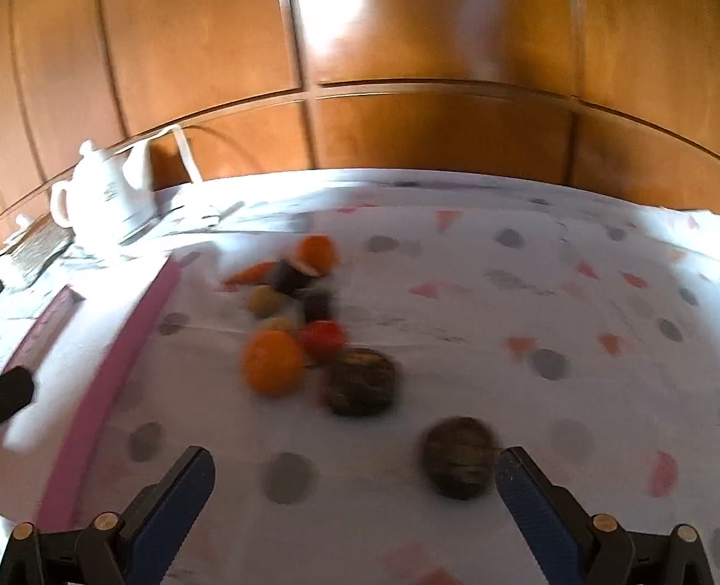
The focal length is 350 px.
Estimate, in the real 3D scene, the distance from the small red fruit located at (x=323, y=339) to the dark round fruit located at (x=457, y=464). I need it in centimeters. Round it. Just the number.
12
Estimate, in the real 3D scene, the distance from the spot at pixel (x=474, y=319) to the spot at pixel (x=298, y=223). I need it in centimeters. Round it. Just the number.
23
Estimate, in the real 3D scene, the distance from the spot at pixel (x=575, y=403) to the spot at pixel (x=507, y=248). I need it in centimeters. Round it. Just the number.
19
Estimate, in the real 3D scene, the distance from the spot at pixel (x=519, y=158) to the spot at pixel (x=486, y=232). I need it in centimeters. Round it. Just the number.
19
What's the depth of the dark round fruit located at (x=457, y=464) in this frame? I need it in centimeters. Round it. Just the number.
14
